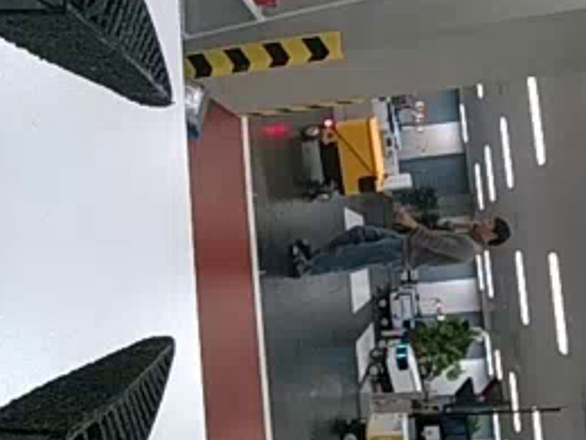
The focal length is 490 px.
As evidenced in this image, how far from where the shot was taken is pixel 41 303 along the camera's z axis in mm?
413

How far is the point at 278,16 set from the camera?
2.194m

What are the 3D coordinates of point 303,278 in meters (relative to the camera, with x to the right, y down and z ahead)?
(0.107, 0.530, 4.466)

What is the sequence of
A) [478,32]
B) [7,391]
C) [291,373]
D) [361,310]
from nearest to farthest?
[7,391], [478,32], [291,373], [361,310]

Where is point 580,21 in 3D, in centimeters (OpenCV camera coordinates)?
(127.2, -88.4, 200.1)

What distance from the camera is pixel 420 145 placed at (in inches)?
334.59

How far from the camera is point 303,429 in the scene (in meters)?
3.980

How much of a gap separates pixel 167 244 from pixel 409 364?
7116mm

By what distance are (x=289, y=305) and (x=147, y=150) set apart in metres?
3.489

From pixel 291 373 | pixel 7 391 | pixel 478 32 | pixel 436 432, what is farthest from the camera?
pixel 436 432

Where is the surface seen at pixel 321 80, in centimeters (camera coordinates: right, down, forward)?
(15.5, -73.3, 257.0)

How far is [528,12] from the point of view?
6.430ft

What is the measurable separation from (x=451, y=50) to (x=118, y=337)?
2.205 meters

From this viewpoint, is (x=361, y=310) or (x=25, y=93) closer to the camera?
(x=25, y=93)

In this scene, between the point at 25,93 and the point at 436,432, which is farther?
the point at 436,432

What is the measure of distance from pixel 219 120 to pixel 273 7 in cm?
92.4

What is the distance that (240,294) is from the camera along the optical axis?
9.987 ft

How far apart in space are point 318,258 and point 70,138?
4.267 meters

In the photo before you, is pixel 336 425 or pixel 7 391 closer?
pixel 7 391

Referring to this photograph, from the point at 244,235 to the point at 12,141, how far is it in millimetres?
2806

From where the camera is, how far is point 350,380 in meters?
6.021

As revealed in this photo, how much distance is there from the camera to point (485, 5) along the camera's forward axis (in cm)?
201.3

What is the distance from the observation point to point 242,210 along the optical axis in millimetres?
3215
